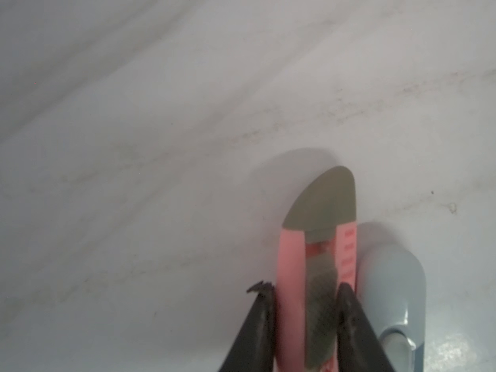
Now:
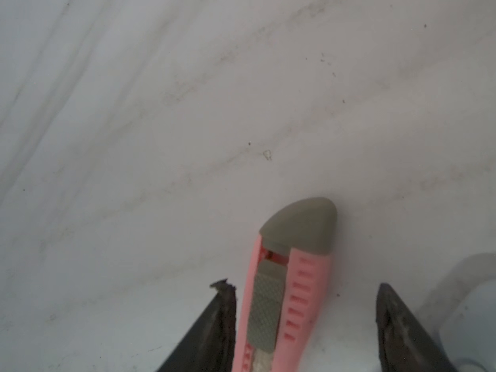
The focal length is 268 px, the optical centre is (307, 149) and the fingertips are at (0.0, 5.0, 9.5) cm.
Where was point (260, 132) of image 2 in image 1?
[446, 181]
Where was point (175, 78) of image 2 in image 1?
[337, 94]
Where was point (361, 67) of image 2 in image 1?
out of view
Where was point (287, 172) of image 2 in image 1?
[472, 228]
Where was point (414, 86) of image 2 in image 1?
out of view
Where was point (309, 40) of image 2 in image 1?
out of view
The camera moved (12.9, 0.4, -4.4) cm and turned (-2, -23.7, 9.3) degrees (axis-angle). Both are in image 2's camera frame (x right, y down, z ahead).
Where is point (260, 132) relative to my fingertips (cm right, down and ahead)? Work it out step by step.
Same point in image 1: (446, 181)
Lens distortion: small
Without the rotation = (446, 181) rotated by (2, 23.7, -9.3) degrees = (643, 139)
Shift in x = 643 − 260 = 383 px
Pixels from centre = 643 − 307 = 336 px
Depth = (focal length × move right − pixels from centre × move ahead) / shift = (268 × 12.9 − 336 × (-4.4)) / 383 = (3457.2 − (-1478.4)) / 383 = 4935.6 / 383 = 12.9 cm
Right of the camera = (x − centre x) × depth / focal length = (260 − 307) × 12.9 / 268 = -2.3 cm
Down from the camera = (y − centre y) × depth / focal length = (132 − 149) × 12.9 / 268 = -0.8 cm
From the fingertips = (right, down, depth) − fingertips = (-2.3, -0.8, 12.9) − (0.0, 5.0, 9.5) = (-2.3, -5.8, 3.4) cm
Between the fingers? no
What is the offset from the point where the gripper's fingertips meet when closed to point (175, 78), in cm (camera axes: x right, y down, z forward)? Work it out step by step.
Same point in image 1: (337, 94)
Lens distortion: small
Without the rotation = (337, 94) rotated by (2, 23.7, -9.3) degrees = (450, 61)
Shift in x = 450 − 175 = 275 px
Pixels from centre = 450 − 307 = 143 px
Depth = (focal length × move right − pixels from centre × move ahead) / shift = (268 × 12.9 − 143 × (-4.4)) / 275 = (3457.2 − (-629.2)) / 275 = 4086.4 / 275 = 14.9 cm
Right of the camera ≈ -7.3 cm
Down from the camera ≈ -3.7 cm
From the fingertips = (right, down, depth) − fingertips = (-7.3, -3.7, 14.9) − (0.0, 5.0, 9.5) = (-7.3, -8.7, 5.4) cm
Between the fingers? no
